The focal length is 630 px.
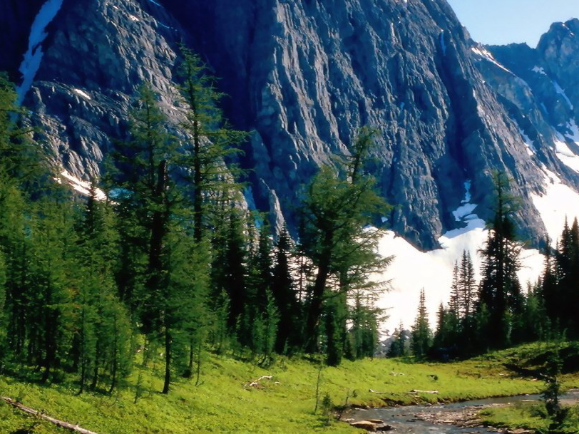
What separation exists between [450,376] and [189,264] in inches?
1618

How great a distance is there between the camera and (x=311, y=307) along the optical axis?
6278 cm

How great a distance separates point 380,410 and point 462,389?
13.9 meters

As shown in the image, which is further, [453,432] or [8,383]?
[453,432]

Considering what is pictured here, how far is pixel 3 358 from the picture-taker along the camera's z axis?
114ft

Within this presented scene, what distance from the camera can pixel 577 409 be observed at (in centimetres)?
4142

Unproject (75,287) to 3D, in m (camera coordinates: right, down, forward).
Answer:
(-11.42, 3.71, 36.05)

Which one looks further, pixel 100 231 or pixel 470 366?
pixel 470 366

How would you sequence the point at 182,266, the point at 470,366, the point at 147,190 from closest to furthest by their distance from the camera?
1. the point at 182,266
2. the point at 147,190
3. the point at 470,366

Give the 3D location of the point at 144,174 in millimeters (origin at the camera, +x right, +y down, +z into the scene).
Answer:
(-11374, -3464, 51749)

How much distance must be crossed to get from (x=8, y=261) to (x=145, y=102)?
53.0 ft

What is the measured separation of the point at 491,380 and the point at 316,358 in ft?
68.0

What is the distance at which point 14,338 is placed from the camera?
36.5 m

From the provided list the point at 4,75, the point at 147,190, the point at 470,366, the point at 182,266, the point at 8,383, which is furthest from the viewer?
the point at 470,366

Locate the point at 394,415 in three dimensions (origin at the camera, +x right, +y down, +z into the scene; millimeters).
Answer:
(8213, 15093, 49183)

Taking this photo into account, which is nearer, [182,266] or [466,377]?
[182,266]

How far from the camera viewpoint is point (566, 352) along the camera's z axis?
75.5 m

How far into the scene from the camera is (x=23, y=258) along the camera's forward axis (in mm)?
36155

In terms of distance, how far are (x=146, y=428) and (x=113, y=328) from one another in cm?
563

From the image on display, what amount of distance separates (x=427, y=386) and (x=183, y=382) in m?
29.0

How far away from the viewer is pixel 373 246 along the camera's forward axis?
2543 inches

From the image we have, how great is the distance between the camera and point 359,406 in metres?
50.5

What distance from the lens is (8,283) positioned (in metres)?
36.6
